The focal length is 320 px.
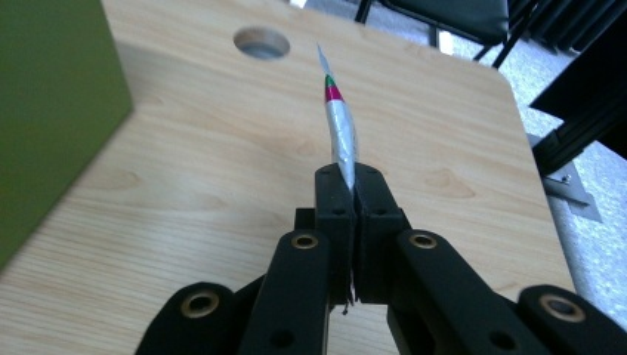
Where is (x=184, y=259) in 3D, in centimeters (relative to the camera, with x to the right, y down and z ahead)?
(-6.6, 4.2, 16.4)

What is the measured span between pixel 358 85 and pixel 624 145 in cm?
134.6

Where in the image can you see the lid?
[51, 111]

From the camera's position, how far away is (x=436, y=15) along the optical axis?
0.841m

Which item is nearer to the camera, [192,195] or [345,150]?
[345,150]

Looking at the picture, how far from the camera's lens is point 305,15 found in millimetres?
333

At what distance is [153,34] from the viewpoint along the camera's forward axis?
0.866 feet

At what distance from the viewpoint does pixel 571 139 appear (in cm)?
116.8

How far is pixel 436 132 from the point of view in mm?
268

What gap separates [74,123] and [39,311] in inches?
3.48

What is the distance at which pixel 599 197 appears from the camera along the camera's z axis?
4.204 ft

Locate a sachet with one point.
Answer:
(340, 133)

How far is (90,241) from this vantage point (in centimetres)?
16.0

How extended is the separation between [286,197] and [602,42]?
1314 mm

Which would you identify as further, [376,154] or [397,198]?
[376,154]

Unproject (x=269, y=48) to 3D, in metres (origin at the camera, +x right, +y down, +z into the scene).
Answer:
(-0.041, -0.124, 0.307)

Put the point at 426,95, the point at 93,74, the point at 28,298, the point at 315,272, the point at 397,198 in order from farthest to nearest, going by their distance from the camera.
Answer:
1. the point at 426,95
2. the point at 397,198
3. the point at 93,74
4. the point at 28,298
5. the point at 315,272

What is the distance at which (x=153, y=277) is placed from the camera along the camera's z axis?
0.156 m

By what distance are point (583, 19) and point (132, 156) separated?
100.42 inches
